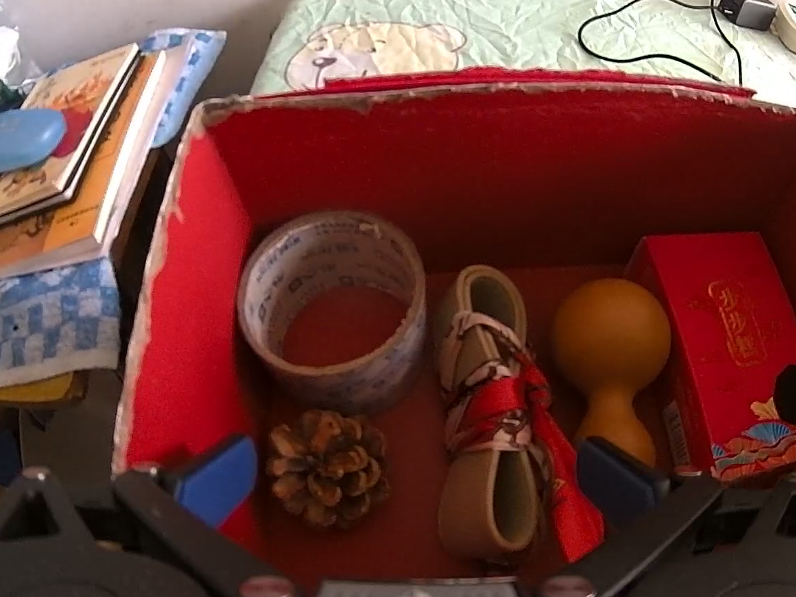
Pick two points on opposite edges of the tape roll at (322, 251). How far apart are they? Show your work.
Physical size ≈ 9.1 cm
Edges: (332, 211), (332, 409)
Apparent size = 409 - 211 = 198 px
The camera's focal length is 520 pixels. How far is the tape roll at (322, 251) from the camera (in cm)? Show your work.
Depth = focal length · physical size / apparent size = 520 · 9.1 / 198 = 23.9 cm
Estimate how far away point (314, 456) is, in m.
0.198
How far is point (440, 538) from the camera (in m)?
0.213
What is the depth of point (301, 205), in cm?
23.0
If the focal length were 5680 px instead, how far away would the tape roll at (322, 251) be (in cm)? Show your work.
Depth = focal length · physical size / apparent size = 5680 · 9.1 / 198 = 261.1 cm
